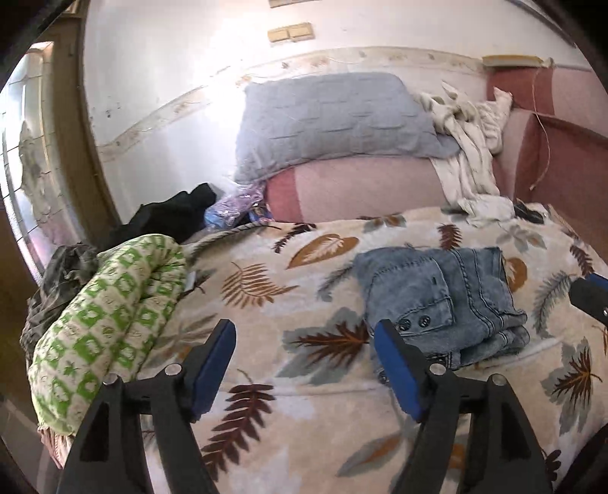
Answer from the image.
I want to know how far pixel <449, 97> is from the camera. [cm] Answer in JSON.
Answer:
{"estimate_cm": 52.4}
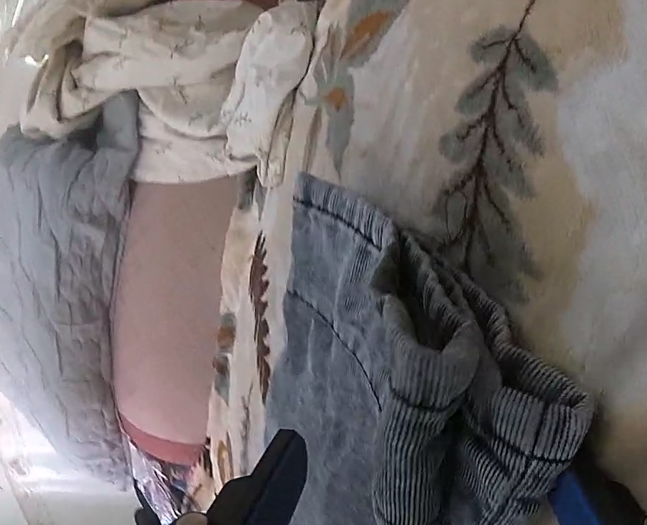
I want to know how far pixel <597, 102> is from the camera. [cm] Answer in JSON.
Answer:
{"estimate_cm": 9.5}
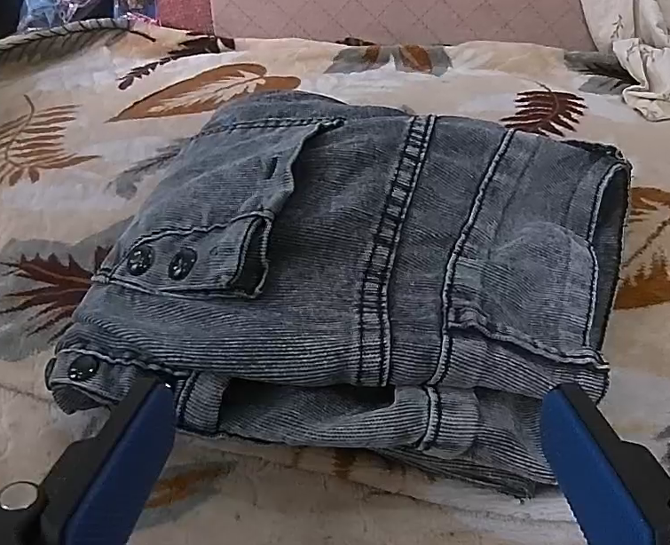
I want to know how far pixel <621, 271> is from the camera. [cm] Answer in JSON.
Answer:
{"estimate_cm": 27.8}
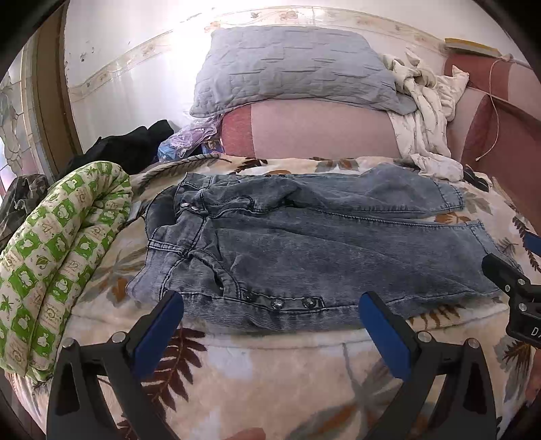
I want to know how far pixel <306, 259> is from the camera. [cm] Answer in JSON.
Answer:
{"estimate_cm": 24.0}
